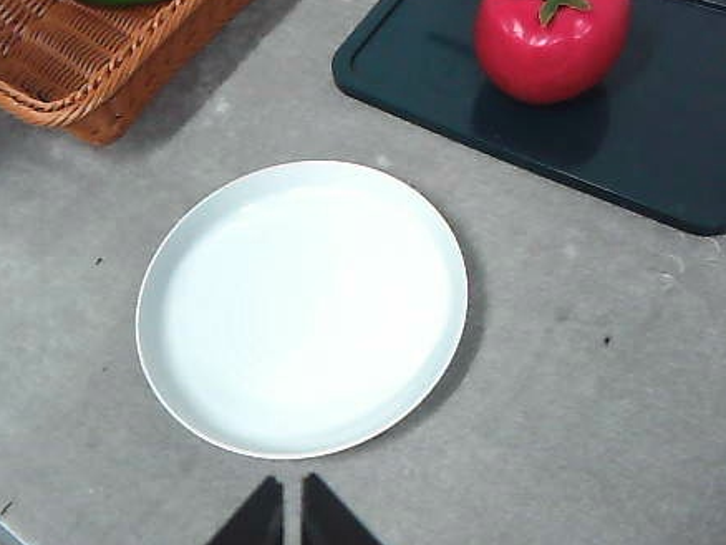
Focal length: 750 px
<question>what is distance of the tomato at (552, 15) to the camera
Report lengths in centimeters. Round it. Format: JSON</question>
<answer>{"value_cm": 40}</answer>
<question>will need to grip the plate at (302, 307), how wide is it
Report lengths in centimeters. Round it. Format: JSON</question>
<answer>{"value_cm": 18}</answer>
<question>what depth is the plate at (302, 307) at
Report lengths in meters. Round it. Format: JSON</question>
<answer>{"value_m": 0.42}</answer>
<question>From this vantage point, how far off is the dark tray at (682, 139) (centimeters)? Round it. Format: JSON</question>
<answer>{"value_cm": 42}</answer>
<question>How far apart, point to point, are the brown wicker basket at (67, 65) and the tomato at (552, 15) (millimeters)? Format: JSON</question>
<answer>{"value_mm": 341}</answer>
